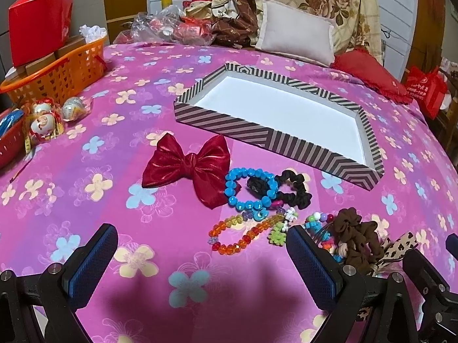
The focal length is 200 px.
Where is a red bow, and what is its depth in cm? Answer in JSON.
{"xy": [186, 168], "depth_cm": 22.6}
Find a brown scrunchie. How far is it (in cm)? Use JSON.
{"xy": [357, 240], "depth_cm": 14.7}
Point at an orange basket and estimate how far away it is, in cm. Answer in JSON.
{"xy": [56, 73], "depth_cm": 31.5}
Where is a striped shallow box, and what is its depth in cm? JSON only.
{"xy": [273, 137], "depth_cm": 24.8}
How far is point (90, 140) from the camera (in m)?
0.289
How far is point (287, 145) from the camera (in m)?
0.246
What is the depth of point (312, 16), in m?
0.716
